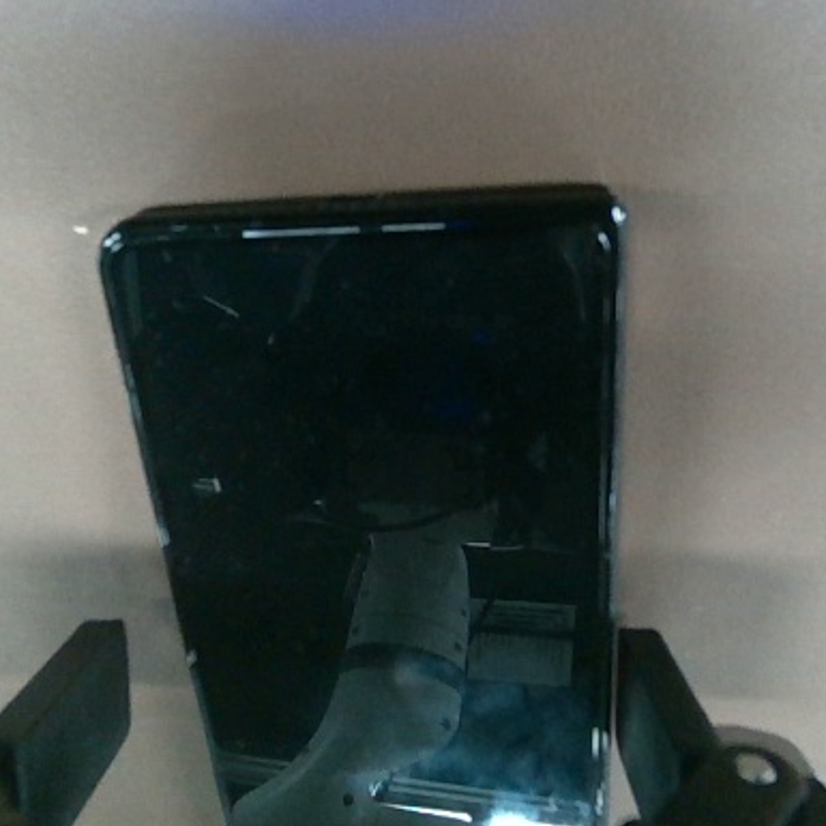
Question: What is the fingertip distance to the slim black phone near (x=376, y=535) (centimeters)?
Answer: 5 cm

